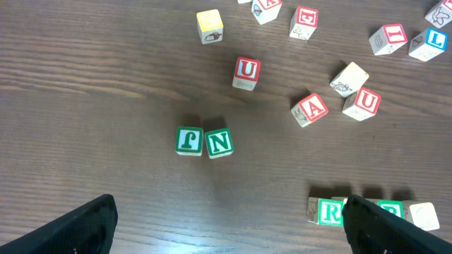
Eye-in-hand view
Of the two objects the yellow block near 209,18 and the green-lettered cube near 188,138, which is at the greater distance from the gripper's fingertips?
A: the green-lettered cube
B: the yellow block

B

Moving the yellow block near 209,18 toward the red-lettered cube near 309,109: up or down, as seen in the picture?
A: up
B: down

B

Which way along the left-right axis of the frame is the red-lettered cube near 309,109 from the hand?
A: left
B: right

B

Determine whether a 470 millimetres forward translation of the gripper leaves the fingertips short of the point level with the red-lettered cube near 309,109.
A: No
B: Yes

A

